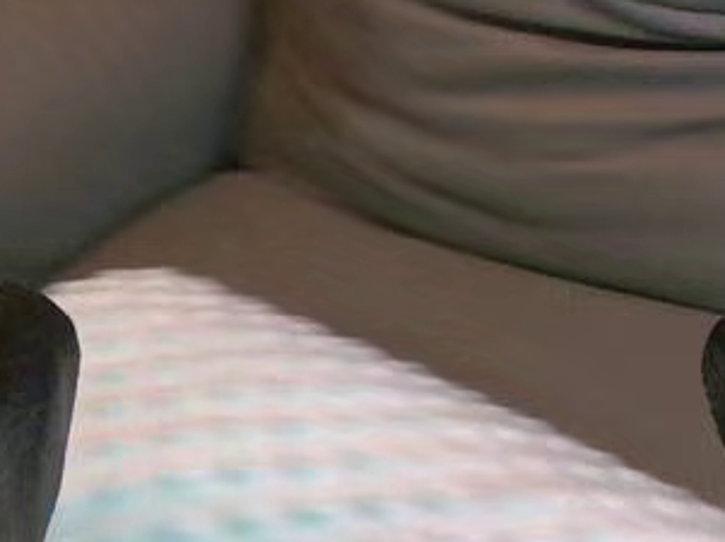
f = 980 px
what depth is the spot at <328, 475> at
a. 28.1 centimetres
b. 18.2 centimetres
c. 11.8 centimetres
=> a.
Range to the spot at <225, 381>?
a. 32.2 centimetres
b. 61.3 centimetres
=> a.
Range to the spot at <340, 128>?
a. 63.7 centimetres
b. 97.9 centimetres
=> a.
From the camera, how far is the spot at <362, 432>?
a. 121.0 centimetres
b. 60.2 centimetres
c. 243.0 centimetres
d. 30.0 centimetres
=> d.
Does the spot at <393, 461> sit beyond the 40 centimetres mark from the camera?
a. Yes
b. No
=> b.
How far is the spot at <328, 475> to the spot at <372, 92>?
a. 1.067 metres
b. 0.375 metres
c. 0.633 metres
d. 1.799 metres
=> b.
